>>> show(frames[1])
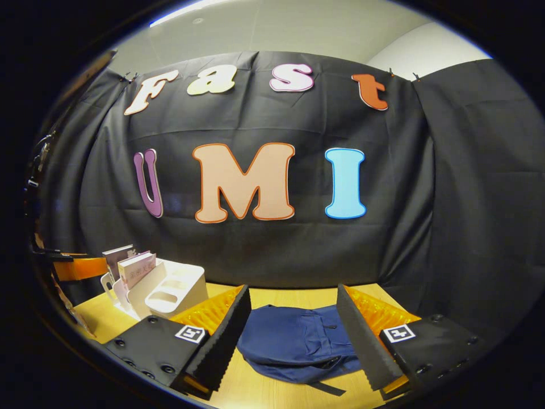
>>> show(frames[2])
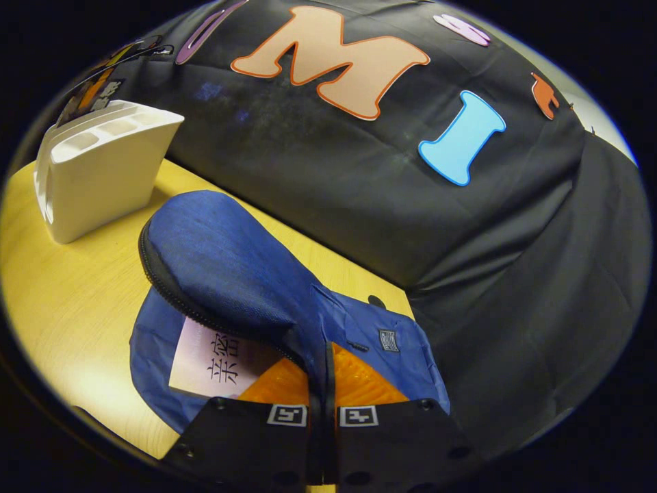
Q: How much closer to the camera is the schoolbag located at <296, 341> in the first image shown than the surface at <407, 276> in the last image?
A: 0.315m.
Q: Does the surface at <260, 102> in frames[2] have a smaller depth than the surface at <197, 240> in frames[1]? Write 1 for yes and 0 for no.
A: 1
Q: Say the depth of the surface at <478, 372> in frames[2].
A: 0.527m.
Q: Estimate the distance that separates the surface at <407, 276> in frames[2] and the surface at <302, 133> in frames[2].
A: 0.510m.
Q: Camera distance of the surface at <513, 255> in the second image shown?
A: 0.549m.
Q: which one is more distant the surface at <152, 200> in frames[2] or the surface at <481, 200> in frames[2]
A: The surface at <481, 200> in frames[2].
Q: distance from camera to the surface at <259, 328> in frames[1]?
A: 0.327m.
